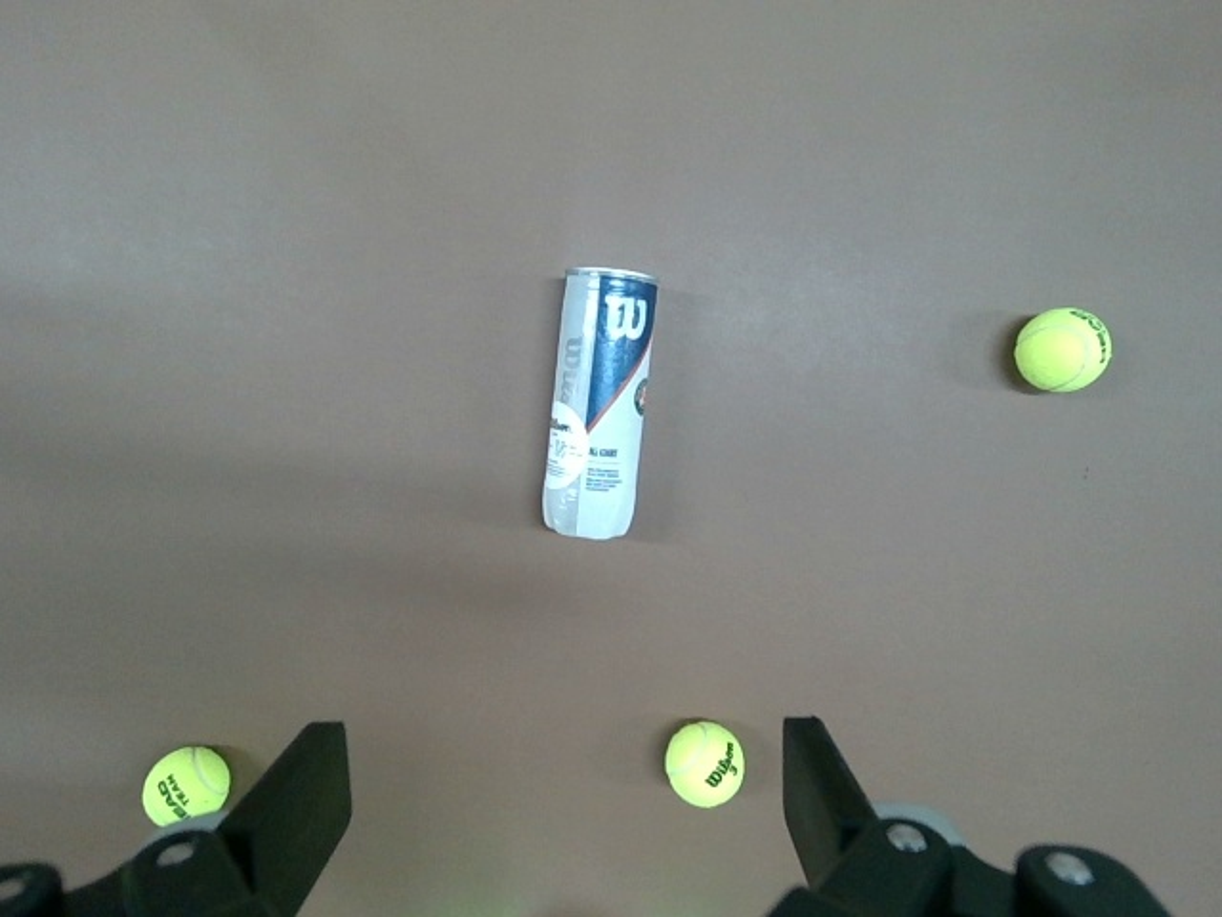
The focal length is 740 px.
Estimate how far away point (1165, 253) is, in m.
0.608
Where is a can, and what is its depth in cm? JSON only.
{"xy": [604, 348], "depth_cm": 56.1}
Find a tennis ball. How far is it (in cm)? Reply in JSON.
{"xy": [1062, 352], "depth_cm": 57.3}
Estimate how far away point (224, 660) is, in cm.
67.6
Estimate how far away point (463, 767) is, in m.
0.682
